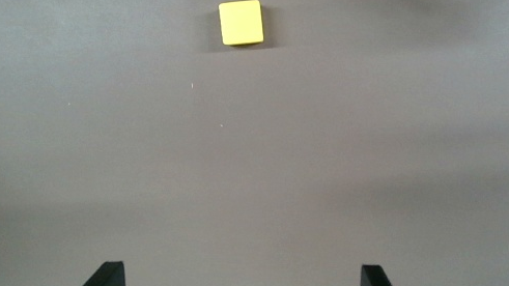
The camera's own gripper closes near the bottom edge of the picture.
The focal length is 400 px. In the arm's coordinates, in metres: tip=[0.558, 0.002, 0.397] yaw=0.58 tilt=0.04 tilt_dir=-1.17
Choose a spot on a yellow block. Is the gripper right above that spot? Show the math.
Yellow block: at (242, 26)
Where the gripper would land: (264, 128)
Error right in the image ≈ -0.025 m
Error up in the image ≈ 0.133 m
Image right, in the arm's axes = (cos(yaw), sin(yaw)) = (cos(0.58), sin(0.58)) = (0.836, 0.548)
Image up, in the arm's axes = (-sin(yaw), cos(yaw)) = (-0.548, 0.836)
Move = error right × image right + error up × image up = -0.025 × (0.836, 0.548) + 0.133 × (-0.548, 0.836) = (-0.094, 0.097) m
Goal = tip + move = (0.558, 0.002) + (-0.094, 0.097) = (0.464, 0.099) m
Distance to move = √((-0.094)² + 0.097²) = 0.135 m
Lined up (within 0.02 m)? 0.135 ≥ 0.02, so no
